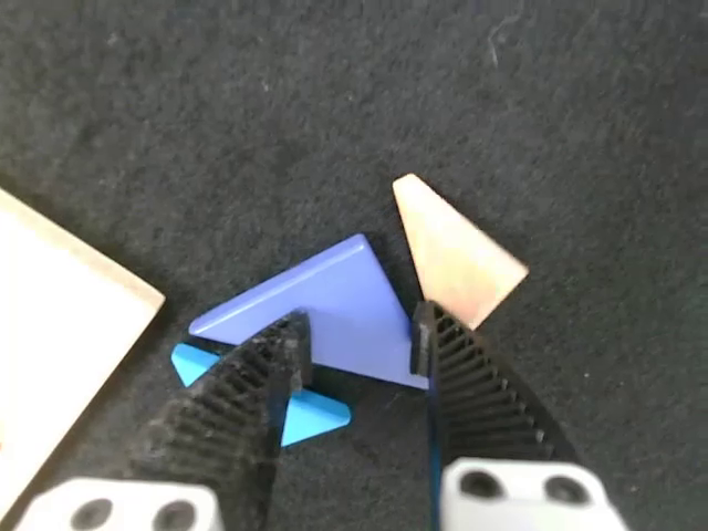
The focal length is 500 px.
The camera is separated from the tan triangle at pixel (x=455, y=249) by 12.0 cm.
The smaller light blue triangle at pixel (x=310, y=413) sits 13.1 cm from the camera.
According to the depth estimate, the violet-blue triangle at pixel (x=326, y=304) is 12.5 cm from the camera.
